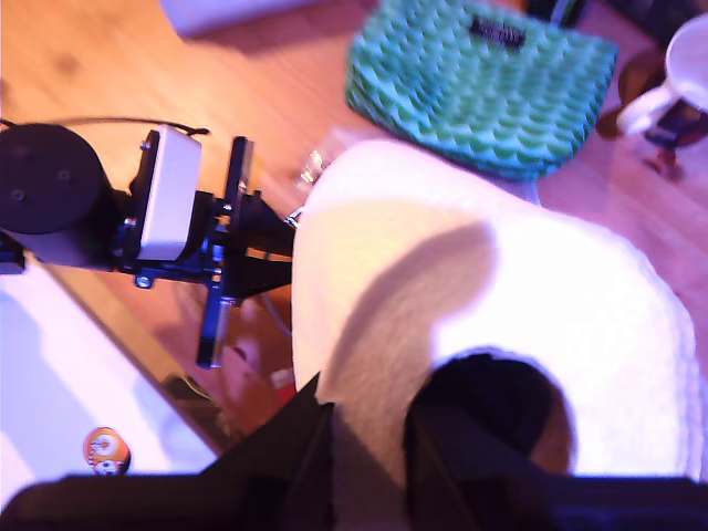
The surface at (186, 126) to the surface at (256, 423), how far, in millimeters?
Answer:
289 mm
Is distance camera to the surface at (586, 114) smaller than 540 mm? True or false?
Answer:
true
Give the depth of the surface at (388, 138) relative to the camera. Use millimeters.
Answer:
475 mm
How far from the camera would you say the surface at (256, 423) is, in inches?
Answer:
17.1 in
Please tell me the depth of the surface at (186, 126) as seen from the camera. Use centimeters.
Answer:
49.1 cm
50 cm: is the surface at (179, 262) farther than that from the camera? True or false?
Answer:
false
